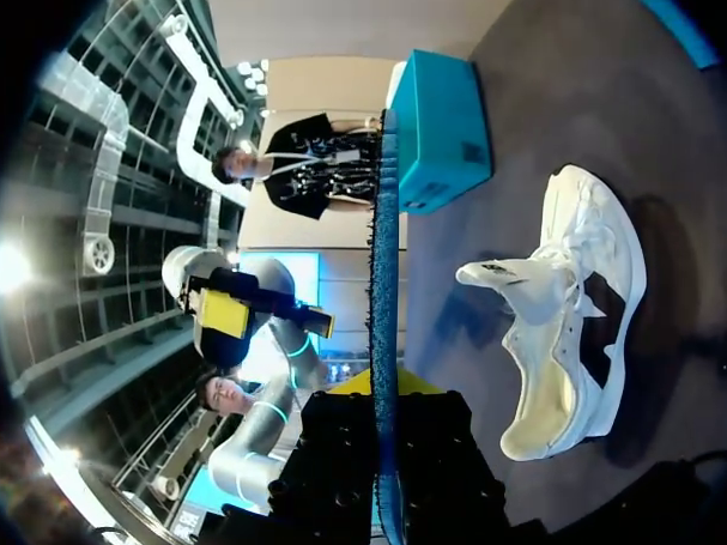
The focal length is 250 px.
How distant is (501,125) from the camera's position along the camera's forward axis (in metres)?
0.33

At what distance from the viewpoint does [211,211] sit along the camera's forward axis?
4918 mm

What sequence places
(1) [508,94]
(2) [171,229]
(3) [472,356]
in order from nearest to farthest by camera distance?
1. (1) [508,94]
2. (3) [472,356]
3. (2) [171,229]

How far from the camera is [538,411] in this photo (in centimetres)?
17.9

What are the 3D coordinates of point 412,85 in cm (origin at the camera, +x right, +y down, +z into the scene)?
(10.9, -46.5, 49.2)

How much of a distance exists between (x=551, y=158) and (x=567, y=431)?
0.32 metres

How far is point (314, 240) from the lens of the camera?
200.9cm

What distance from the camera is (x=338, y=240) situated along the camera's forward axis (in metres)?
2.03

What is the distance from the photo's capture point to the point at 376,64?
1549 millimetres

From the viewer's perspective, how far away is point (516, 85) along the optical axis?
10.54 inches

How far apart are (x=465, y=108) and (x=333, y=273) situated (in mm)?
1719

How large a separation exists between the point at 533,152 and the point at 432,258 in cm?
44.2

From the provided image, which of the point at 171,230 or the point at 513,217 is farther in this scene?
the point at 171,230

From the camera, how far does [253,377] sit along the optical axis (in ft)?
5.77

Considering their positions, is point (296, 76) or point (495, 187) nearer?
point (495, 187)

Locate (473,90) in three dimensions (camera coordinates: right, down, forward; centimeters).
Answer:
(21.3, -37.4, 37.9)

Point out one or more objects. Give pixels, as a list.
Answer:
- clamped insole (382,282)

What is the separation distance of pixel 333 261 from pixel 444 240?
147.3cm
